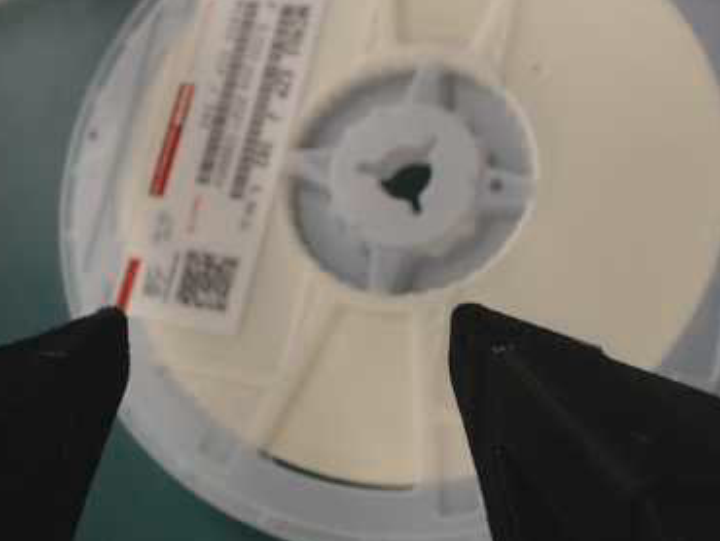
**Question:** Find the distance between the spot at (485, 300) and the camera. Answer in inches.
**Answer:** 11 in

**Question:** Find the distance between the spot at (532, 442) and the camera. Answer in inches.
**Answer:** 5 in

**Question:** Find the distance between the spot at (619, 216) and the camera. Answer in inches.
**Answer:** 11 in

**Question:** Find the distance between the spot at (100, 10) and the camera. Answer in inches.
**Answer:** 13 in

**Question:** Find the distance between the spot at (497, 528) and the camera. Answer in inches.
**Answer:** 5 in

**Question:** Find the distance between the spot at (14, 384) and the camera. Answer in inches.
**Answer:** 5 in

